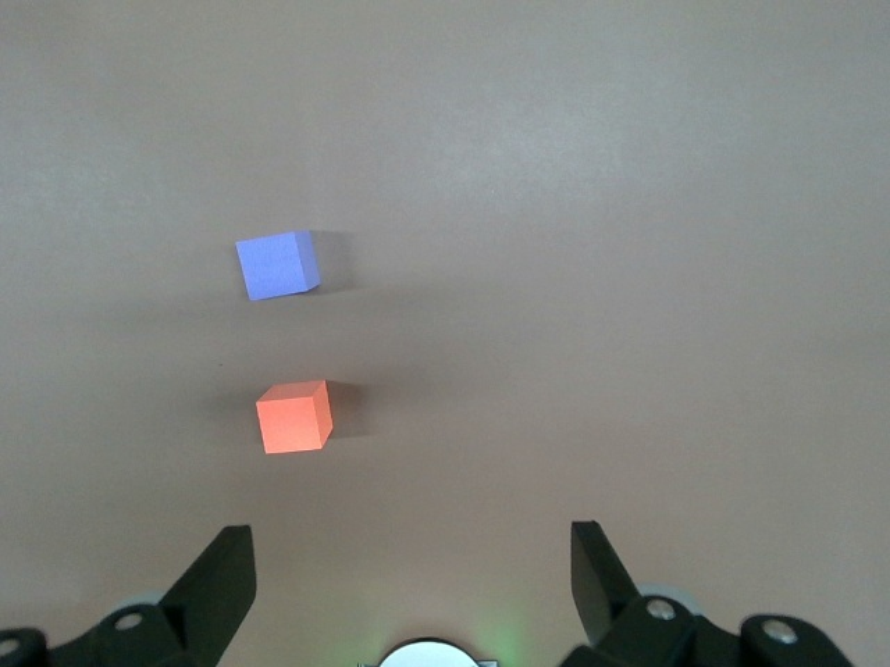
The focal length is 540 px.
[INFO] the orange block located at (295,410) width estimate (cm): 7.6
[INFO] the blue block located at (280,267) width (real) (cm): 7.3
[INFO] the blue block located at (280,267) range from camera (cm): 53.0
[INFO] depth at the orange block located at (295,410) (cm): 57.7
